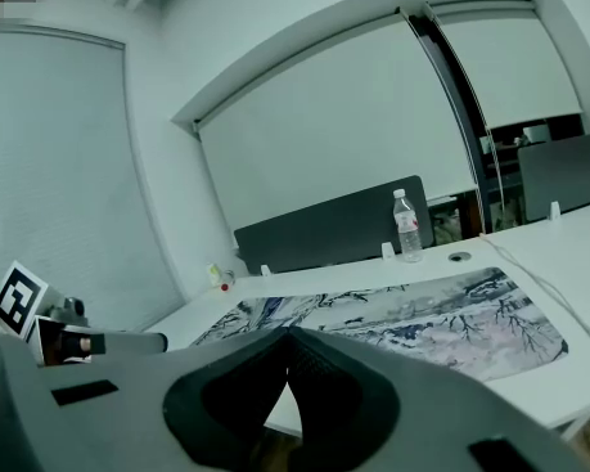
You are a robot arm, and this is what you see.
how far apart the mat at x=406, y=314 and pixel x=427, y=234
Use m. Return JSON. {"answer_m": 0.336}
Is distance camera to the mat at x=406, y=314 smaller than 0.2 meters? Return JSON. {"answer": false}
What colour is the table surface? The table surface is white.
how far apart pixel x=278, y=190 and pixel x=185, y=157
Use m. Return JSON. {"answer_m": 0.614}
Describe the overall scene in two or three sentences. A gripper is held in front of a desk in an office-like room, with a large mat printed with a landscape of bare branches lying on the desk. A clear plastic bottle stands behind the mat, near a dark divider panel. Pale blinds cover the windows, and part of a black-and-white square marker shows at the left.
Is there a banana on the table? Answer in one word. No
